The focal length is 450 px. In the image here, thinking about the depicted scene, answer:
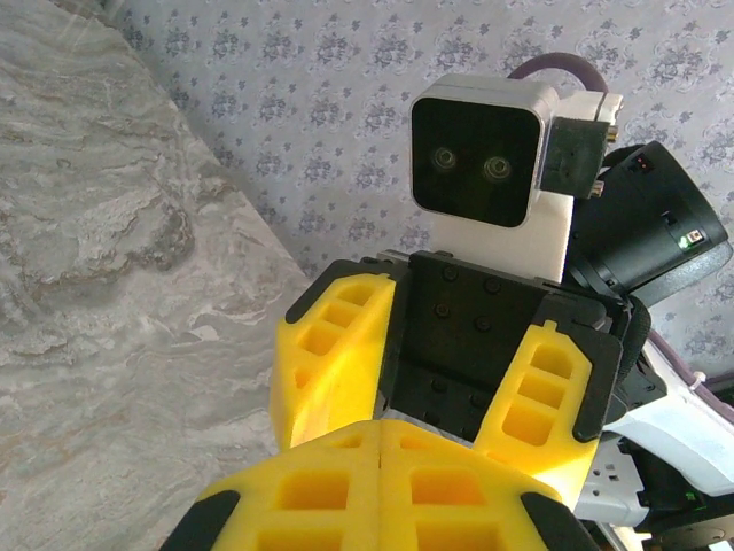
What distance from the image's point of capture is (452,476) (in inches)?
2.79

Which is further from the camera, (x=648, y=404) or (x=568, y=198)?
(x=648, y=404)

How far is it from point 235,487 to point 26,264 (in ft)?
1.450

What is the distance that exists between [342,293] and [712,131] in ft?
1.957

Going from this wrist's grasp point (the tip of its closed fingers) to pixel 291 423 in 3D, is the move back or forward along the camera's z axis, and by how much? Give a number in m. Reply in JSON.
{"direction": "forward", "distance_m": 0.019}

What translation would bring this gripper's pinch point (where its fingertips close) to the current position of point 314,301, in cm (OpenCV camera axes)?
(-2.0, -2.7, 5.4)

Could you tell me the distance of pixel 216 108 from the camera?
0.724m

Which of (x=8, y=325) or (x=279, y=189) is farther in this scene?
(x=279, y=189)

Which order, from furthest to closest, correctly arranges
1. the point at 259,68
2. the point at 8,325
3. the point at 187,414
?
the point at 259,68, the point at 187,414, the point at 8,325

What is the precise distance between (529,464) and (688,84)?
1.987 ft

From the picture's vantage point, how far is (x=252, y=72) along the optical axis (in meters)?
0.684

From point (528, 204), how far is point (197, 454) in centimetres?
41.1

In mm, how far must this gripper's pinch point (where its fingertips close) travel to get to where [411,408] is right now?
95

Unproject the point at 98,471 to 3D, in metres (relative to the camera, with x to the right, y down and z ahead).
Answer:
(-0.223, 0.158, 0.361)

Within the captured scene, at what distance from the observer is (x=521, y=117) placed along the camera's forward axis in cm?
13.2

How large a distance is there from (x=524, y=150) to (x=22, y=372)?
408 millimetres

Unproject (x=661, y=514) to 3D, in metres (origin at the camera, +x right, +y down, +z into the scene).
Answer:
(0.251, 0.208, 0.387)

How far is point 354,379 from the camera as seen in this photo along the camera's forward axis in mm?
141

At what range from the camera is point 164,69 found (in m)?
0.726

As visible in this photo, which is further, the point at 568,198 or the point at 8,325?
the point at 8,325

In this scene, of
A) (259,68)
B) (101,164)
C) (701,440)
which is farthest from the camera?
(259,68)

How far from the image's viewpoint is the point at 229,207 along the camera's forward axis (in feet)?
2.142

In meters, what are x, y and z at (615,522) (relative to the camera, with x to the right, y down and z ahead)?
(0.215, 0.218, 0.393)

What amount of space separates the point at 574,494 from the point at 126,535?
0.381 metres

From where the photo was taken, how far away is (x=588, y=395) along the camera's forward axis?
115mm

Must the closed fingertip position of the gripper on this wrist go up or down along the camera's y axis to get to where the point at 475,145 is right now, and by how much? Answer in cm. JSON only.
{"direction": "up", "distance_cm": 7.7}

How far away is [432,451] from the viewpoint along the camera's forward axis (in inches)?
2.98
